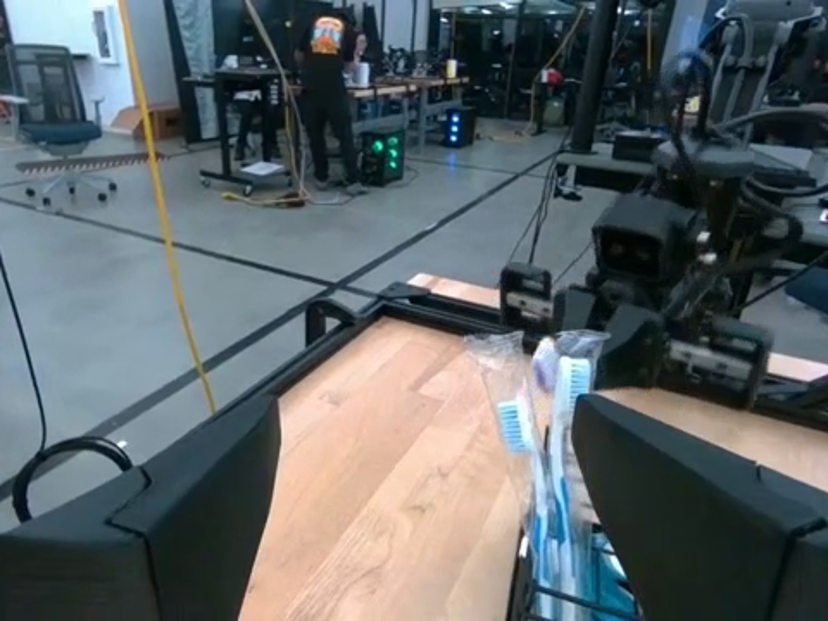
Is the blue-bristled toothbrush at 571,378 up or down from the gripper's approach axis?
down
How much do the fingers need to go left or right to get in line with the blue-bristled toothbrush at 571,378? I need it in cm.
right: 9.8
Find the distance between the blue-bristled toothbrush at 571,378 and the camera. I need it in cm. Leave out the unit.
30.2
